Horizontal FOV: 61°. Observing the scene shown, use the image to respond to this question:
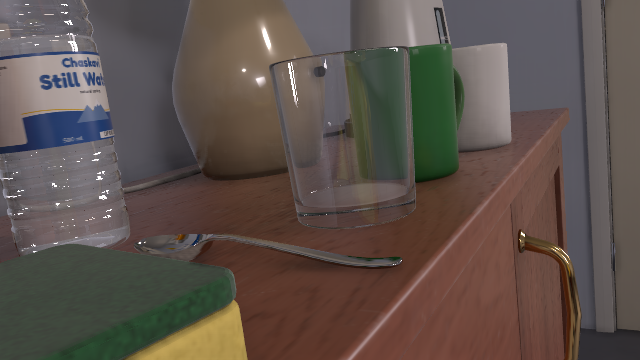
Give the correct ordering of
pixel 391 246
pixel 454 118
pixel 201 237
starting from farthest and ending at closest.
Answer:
1. pixel 454 118
2. pixel 201 237
3. pixel 391 246

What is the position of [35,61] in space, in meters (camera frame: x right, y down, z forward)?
(-0.147, -0.061, 0.281)

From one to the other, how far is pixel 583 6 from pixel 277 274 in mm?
1652

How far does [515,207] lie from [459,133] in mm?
85

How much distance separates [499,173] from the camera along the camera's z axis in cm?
39.0

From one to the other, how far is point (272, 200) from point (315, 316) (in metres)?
0.218

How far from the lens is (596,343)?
5.503 feet

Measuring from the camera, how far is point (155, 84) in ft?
2.204

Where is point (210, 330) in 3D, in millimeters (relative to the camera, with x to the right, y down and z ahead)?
(-27, 37, 133)

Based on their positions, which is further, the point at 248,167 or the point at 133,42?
the point at 133,42

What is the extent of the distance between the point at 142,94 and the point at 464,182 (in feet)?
1.418

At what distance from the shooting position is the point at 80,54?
0.975 feet

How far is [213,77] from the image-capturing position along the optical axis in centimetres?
48.7

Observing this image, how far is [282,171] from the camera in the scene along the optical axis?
52.4cm

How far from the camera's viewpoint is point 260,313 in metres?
0.193

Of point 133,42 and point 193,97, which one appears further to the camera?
point 133,42

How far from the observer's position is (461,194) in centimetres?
33.9

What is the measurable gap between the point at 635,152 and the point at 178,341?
1773 mm

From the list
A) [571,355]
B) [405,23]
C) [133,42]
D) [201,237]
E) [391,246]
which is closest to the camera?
[391,246]

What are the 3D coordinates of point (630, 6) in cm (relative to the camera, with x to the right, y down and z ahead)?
(88.0, -49.2, 154.0)

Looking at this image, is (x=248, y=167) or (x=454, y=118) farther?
(x=248, y=167)

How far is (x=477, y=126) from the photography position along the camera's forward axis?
1.629ft

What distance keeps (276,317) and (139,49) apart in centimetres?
54.5
